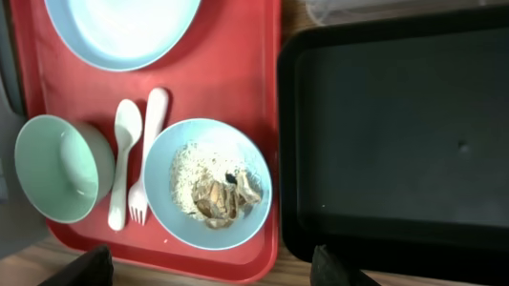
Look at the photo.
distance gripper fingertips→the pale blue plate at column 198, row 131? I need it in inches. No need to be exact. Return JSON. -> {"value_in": 7}
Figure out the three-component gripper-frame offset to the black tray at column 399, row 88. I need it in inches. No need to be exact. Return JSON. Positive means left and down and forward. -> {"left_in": -6, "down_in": 0, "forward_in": 7}
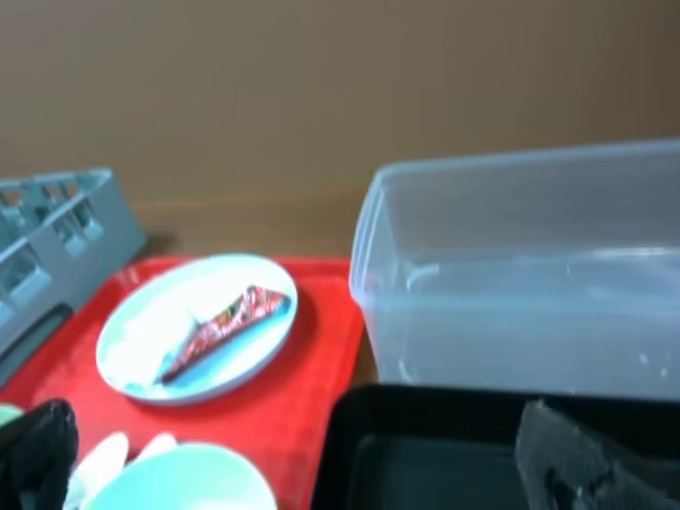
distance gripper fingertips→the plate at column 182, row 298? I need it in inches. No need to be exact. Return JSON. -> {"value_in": 16}
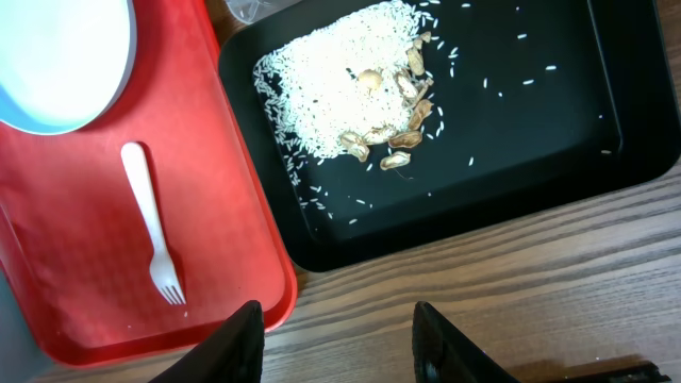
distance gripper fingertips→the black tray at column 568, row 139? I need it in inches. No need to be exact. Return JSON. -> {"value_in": 10}
